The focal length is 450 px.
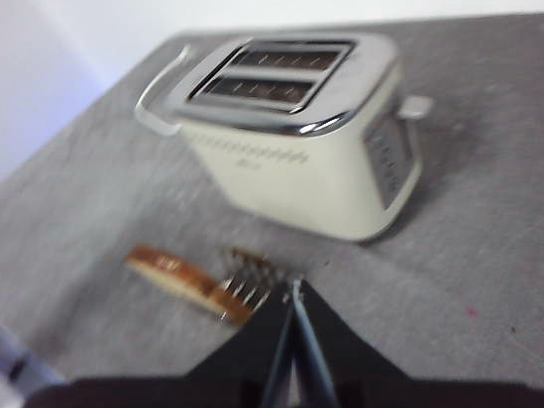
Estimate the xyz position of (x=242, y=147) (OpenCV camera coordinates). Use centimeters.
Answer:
(-3.0, -5.8, 45.3)

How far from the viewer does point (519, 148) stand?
0.510 metres

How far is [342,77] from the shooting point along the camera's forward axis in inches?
15.95

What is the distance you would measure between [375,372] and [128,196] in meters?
0.707

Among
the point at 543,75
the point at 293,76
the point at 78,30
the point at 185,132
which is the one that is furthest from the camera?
the point at 78,30

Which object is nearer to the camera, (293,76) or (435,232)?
(293,76)

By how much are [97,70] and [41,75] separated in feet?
0.633

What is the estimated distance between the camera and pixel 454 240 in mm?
460

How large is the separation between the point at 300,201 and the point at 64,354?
34.4 cm

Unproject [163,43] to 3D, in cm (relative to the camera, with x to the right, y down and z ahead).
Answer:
(-28.3, -42.0, 118.5)

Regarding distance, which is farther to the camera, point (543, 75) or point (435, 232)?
point (543, 75)

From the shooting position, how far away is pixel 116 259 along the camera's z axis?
2.099ft

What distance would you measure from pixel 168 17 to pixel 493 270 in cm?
105.4

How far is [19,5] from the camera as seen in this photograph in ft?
4.423

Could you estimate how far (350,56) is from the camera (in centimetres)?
42.4

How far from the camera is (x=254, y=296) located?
0.505 meters

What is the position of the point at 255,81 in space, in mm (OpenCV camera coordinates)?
(-17, -128, 467)

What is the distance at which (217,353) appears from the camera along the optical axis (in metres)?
0.089

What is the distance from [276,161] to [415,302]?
0.193m

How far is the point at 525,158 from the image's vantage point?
1.629 feet

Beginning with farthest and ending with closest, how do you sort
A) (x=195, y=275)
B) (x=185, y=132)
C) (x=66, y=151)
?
(x=66, y=151) → (x=185, y=132) → (x=195, y=275)

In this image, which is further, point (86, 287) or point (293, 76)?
point (86, 287)

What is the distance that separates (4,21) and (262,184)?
1242 millimetres
